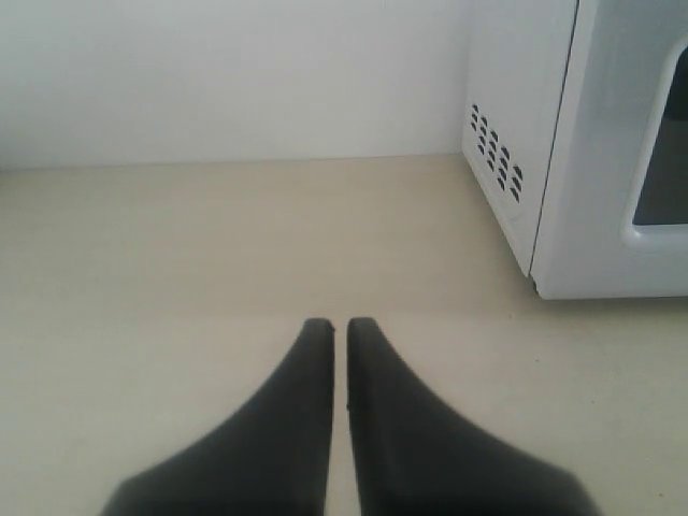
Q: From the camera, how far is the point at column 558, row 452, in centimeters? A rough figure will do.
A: 30 cm
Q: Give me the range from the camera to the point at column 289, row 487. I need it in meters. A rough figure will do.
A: 0.05 m
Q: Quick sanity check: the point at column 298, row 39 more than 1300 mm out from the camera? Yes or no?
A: no
